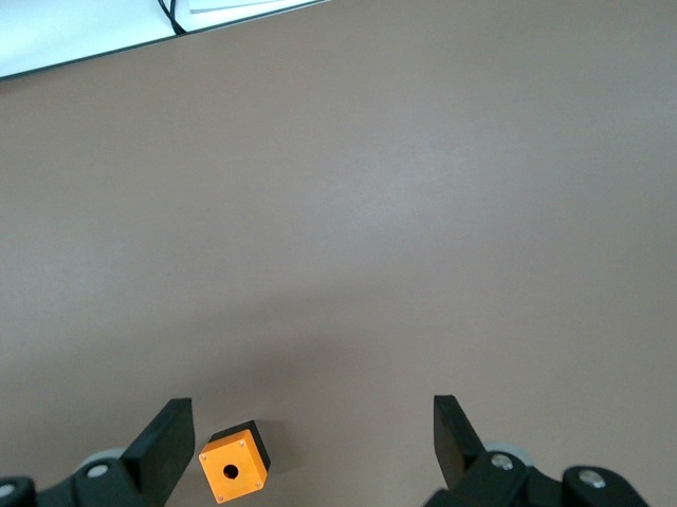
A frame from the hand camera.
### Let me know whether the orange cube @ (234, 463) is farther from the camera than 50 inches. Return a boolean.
False

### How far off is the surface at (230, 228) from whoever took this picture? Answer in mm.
About 629 millimetres

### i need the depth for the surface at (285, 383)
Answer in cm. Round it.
About 64 centimetres

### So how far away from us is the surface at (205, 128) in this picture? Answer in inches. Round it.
About 24 inches

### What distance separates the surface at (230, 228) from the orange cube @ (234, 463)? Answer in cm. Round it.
About 34 centimetres

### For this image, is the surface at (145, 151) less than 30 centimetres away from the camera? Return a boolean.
False

